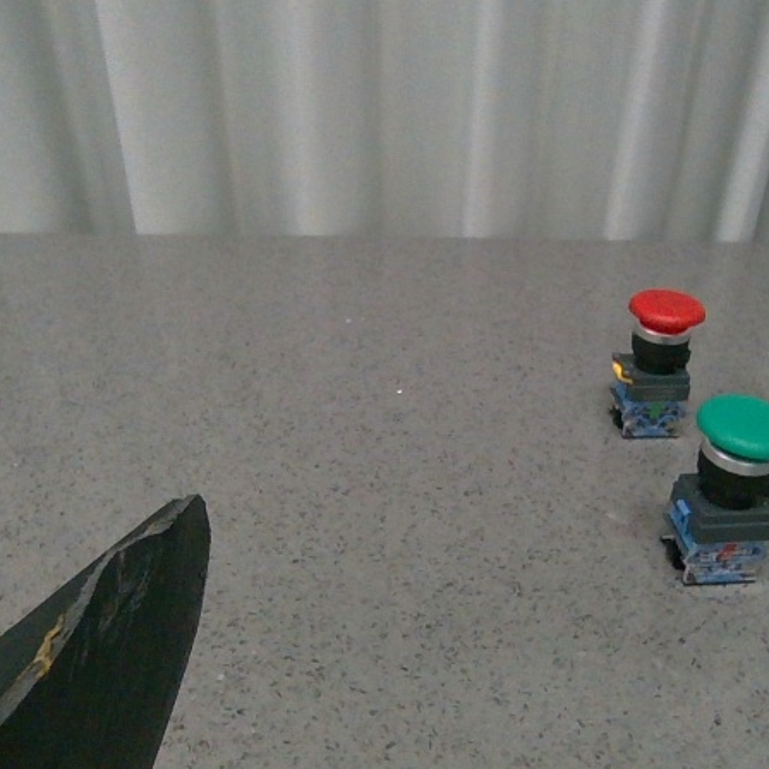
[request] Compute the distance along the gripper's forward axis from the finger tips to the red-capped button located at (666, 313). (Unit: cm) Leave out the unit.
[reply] 23.8
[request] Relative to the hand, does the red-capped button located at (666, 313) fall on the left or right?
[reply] right
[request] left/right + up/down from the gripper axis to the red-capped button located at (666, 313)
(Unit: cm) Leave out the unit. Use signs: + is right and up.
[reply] (11.8, -8.4)
